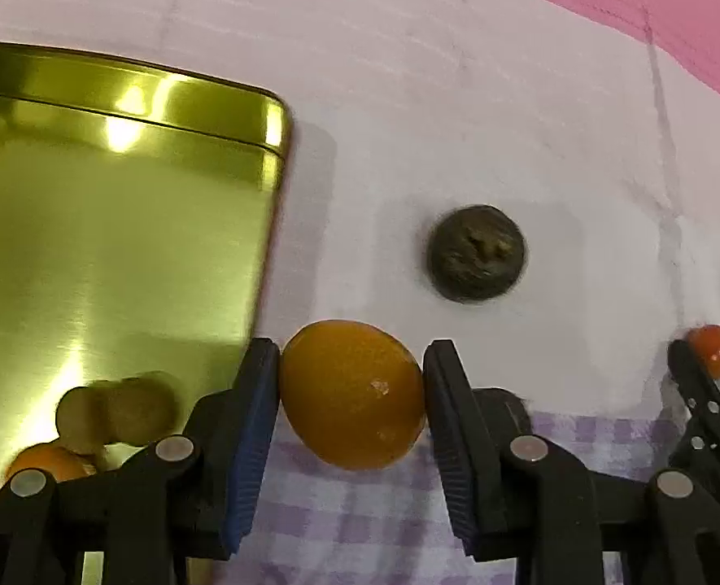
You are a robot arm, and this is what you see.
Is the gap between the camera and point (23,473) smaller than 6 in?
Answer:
Yes
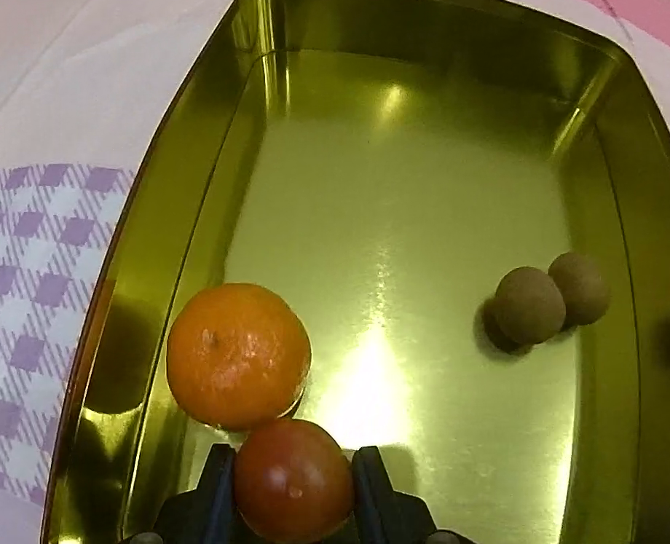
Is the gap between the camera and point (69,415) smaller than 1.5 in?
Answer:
No
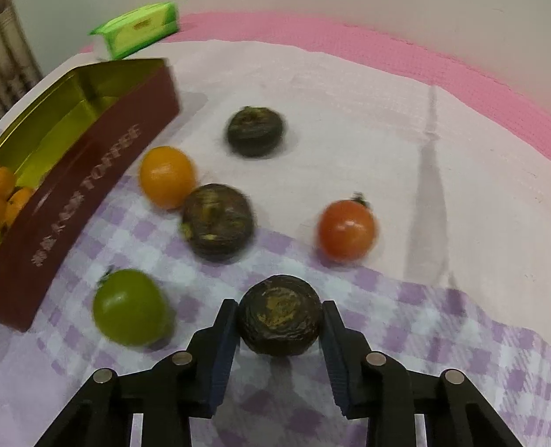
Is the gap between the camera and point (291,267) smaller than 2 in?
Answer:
No
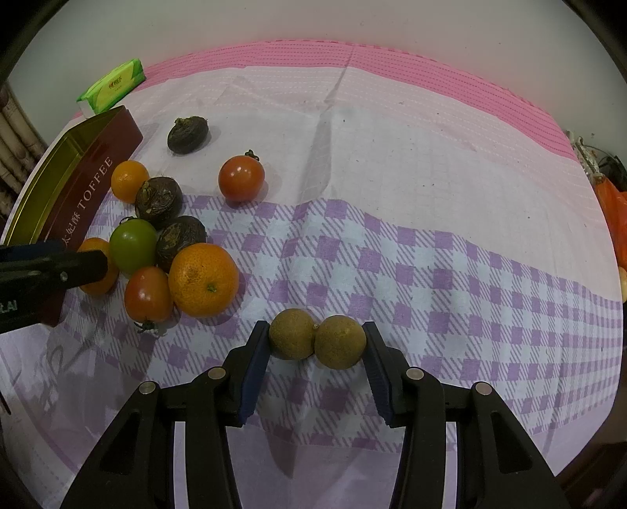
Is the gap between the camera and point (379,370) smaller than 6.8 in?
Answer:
Yes
